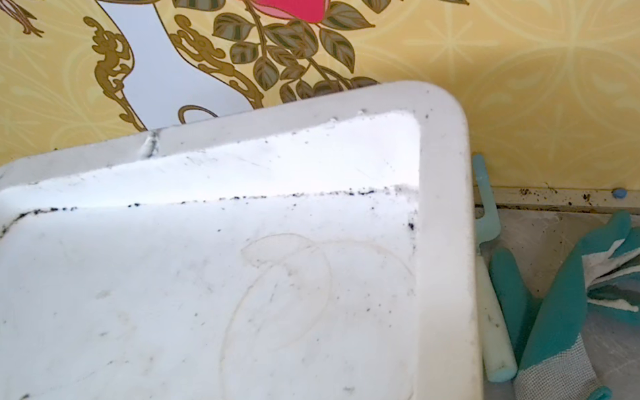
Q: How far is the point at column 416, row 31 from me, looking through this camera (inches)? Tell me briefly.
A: 13.5 inches or so.
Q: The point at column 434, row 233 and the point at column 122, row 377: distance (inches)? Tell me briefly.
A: They're about 4.5 inches apart.
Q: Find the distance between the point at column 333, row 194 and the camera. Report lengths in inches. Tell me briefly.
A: Roughly 6.9 inches from the viewpoint.
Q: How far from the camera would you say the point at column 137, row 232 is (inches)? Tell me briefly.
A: Around 8.2 inches.
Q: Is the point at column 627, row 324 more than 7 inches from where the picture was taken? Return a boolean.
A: true
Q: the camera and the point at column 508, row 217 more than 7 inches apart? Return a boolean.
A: true
